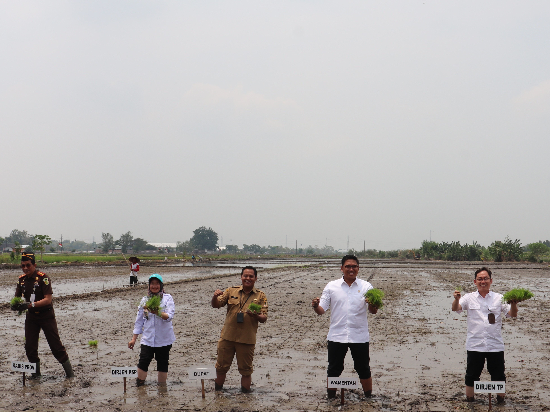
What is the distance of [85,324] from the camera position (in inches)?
557

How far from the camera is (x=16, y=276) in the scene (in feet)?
110

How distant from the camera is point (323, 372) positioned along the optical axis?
28.5 feet

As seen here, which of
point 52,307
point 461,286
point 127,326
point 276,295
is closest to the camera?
point 52,307

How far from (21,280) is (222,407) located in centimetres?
396

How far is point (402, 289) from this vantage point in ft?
86.7

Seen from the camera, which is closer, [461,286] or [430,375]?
[430,375]

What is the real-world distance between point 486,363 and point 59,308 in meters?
14.8

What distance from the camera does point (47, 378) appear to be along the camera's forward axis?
26.5 feet

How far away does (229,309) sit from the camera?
7.15 m

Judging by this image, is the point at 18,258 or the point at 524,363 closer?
the point at 524,363

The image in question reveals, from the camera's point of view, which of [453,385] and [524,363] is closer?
[453,385]

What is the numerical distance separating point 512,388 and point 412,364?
1.99 metres

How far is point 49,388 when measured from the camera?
24.7 ft

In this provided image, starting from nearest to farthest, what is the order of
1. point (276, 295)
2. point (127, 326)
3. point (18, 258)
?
1. point (127, 326)
2. point (276, 295)
3. point (18, 258)

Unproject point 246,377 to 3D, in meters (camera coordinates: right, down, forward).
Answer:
(-0.42, 2.56, 7.28)

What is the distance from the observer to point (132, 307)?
58.5ft

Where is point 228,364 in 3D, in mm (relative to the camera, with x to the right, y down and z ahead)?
(-679, 2326, 7203)

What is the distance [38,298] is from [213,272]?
113 feet

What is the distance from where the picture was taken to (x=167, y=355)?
24.7ft

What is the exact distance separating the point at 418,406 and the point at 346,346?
1243 mm

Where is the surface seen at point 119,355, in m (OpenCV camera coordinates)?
(-3.15, 3.04, 9.98)

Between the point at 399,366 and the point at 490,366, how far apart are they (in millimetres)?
2681
